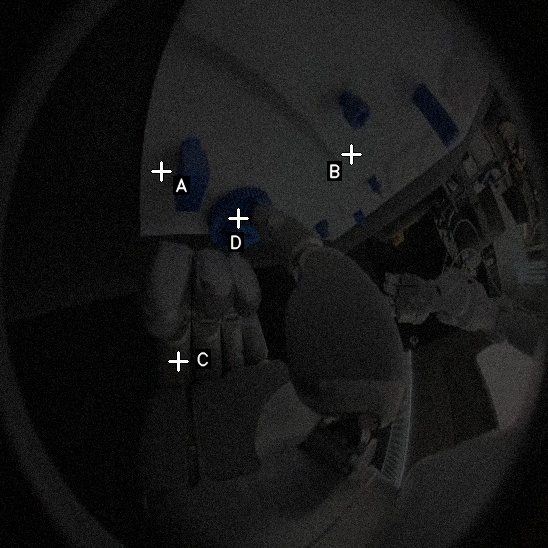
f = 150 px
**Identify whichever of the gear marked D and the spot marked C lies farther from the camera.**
The gear marked D

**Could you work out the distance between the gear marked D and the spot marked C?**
About 9.5 cm

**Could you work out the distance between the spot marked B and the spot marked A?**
About 14.2 cm

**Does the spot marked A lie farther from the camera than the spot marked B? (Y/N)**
N

